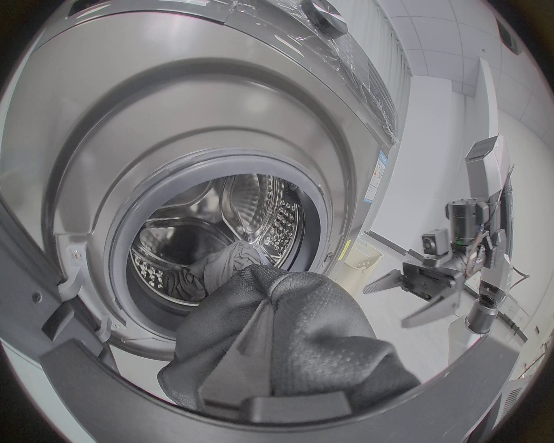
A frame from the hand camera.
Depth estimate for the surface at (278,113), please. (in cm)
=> 11.9 cm.
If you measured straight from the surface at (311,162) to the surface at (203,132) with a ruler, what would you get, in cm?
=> 12.1 cm.
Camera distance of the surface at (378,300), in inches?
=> 33.1 in.
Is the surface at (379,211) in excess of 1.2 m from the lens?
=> Yep.
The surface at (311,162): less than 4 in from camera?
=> Nope.
